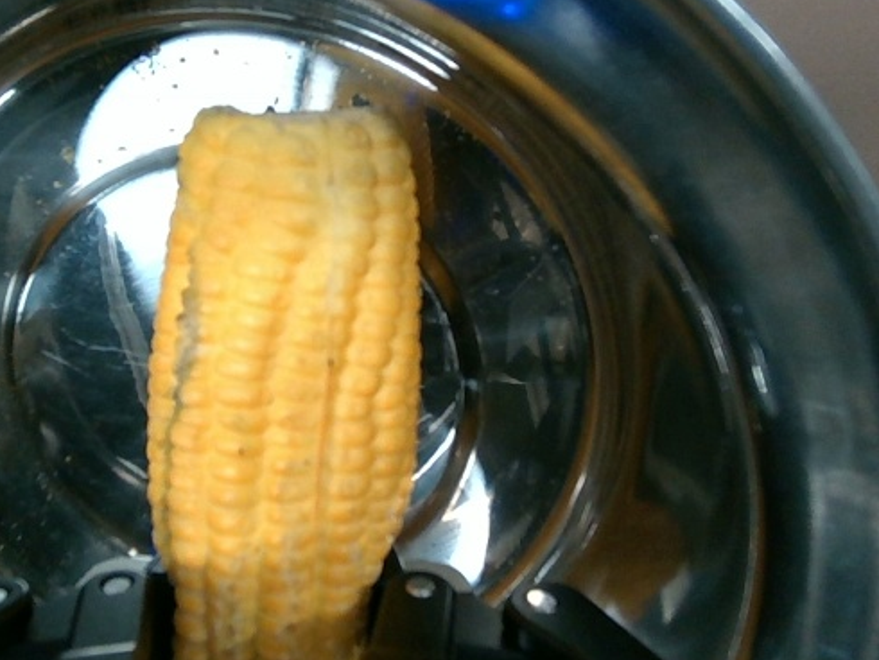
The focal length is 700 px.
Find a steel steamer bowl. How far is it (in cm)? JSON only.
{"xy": [666, 305], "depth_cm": 13.3}
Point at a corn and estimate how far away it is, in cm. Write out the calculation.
Position in the image: (287, 341)
Edges: (149, 408), (417, 408)
Size in the image = 417 - 149 = 268 px
True size ≈ 4.4 cm
Distance = focal length × true size / size in the image = 700 × 4.4 / 268 = 11.5 cm
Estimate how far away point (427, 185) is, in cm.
16.4
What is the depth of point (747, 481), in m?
0.13
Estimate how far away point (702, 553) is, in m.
0.14
